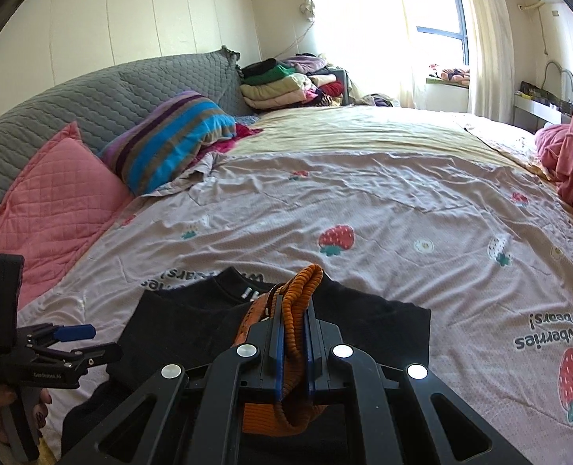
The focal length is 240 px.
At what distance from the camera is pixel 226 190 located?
0.596m

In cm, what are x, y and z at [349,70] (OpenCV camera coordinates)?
(66.1, -177.8, 214.3)

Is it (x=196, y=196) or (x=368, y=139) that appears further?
(x=368, y=139)

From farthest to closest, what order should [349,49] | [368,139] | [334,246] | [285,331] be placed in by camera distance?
[349,49] → [368,139] → [334,246] → [285,331]

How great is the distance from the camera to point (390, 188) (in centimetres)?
48.1

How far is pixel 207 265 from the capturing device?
1.277 ft

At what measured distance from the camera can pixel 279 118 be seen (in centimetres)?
135.5

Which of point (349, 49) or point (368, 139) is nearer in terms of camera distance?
point (368, 139)

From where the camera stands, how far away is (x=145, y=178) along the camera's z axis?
67.7 centimetres

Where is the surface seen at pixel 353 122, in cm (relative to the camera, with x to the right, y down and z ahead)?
(31.3, -52.3, 103.8)

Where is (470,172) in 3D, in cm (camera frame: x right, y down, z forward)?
(46.7, -16.0, 47.7)

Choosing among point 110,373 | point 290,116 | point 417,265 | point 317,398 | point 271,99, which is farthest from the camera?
point 271,99

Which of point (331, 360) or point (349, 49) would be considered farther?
point (349, 49)

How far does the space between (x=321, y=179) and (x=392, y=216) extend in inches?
8.01

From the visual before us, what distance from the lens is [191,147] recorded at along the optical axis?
0.774 meters

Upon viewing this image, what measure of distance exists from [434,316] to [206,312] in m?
0.295

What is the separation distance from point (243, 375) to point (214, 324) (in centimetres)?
24.3

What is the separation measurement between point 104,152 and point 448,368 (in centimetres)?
109.4

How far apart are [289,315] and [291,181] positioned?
19.43 inches

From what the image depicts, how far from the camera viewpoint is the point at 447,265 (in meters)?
0.301

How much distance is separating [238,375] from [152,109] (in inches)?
49.94

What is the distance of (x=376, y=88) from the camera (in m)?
2.154

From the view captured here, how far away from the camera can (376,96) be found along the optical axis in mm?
2003
